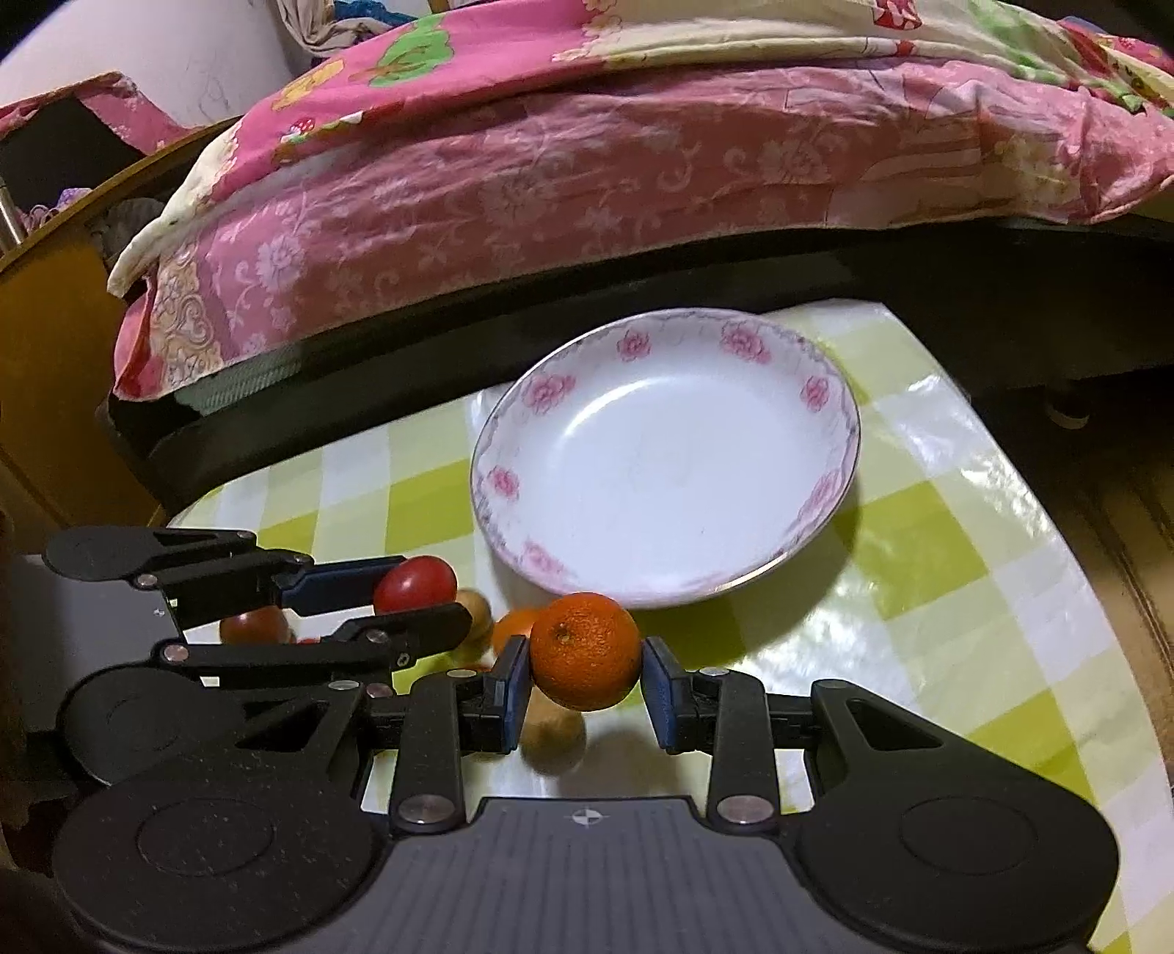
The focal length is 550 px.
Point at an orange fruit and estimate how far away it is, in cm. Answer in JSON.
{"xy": [585, 641], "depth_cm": 13.3}
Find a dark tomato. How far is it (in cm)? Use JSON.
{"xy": [422, 581], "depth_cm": 19.1}
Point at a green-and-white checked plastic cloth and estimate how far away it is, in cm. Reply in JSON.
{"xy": [943, 594], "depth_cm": 18.8}
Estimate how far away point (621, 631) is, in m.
0.137
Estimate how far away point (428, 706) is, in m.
0.083
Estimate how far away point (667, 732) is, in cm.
10.0
